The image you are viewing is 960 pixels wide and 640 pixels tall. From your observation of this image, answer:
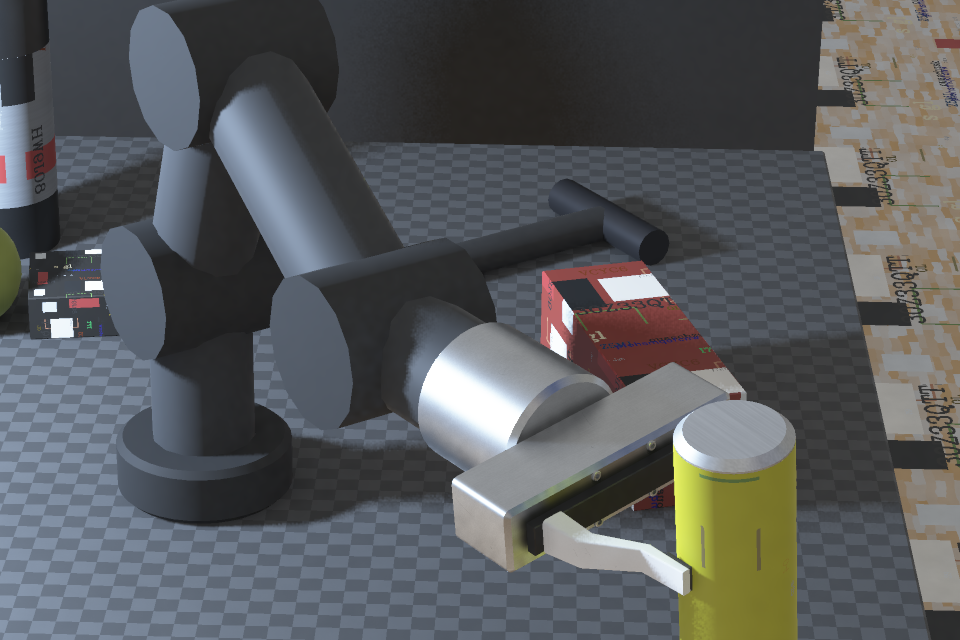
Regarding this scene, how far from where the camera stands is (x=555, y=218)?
80.11 inches

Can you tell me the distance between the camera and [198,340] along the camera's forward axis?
1650 millimetres

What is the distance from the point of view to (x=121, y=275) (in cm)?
165.7

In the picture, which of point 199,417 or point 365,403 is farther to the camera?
point 199,417

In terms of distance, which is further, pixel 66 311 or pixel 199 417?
pixel 66 311

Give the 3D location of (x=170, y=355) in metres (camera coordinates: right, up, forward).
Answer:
(-0.179, -0.021, 1.665)

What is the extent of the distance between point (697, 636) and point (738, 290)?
2.396 ft

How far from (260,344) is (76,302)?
12.4cm

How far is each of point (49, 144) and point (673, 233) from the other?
1.474 ft

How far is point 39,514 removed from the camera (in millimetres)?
1695

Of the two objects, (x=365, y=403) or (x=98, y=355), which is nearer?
(x=365, y=403)

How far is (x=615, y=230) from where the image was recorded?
203.4 centimetres

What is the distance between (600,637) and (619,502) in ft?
0.89

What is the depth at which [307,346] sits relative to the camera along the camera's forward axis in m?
1.43

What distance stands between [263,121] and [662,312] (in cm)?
37.6

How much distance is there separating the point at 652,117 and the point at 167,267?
85.8 cm

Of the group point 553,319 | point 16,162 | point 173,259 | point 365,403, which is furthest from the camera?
point 16,162

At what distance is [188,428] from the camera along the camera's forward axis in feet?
5.52

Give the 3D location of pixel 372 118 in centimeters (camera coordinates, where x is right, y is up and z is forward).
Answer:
(-9.0, 16.9, 241.1)

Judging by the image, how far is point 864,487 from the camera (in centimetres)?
173.7

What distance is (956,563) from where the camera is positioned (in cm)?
317.7

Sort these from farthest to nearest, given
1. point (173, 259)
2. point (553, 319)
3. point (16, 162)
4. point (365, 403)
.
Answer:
point (16, 162), point (553, 319), point (173, 259), point (365, 403)

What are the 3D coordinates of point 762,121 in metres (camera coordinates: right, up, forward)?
(0.236, 0.166, 2.403)
